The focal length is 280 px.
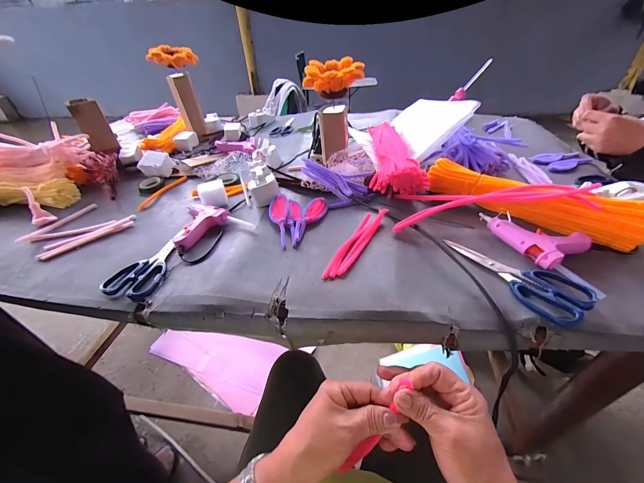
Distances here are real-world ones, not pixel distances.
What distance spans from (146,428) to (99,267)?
2.730 ft

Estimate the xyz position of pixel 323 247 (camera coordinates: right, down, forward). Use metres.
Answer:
(0.003, 0.010, 0.442)

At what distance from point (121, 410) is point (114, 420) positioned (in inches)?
0.83

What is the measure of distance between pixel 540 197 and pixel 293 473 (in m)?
0.477

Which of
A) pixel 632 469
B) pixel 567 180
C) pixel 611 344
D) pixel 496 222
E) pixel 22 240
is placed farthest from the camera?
pixel 632 469

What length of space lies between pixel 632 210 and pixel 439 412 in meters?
0.372

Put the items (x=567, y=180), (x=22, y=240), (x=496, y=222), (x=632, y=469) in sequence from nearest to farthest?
(x=496, y=222) < (x=22, y=240) < (x=567, y=180) < (x=632, y=469)

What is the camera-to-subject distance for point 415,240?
431mm

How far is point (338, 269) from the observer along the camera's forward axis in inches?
15.20

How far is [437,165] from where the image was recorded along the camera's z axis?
498mm

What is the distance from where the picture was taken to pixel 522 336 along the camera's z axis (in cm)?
31.8

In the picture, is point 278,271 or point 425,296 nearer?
point 425,296

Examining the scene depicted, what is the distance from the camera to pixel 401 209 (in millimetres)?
500

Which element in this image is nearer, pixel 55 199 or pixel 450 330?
pixel 450 330

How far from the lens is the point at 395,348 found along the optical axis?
1.097 m

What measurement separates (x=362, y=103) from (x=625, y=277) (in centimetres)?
224.2

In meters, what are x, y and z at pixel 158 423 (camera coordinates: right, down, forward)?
(-0.533, 0.594, 0.905)

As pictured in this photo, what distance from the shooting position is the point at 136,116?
0.987m

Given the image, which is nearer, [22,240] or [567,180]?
[22,240]

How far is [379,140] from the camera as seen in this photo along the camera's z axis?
628 mm

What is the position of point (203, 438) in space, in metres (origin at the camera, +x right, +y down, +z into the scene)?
(-0.389, 0.645, 0.908)

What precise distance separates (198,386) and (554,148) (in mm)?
1358

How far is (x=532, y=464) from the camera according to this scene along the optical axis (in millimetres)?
723
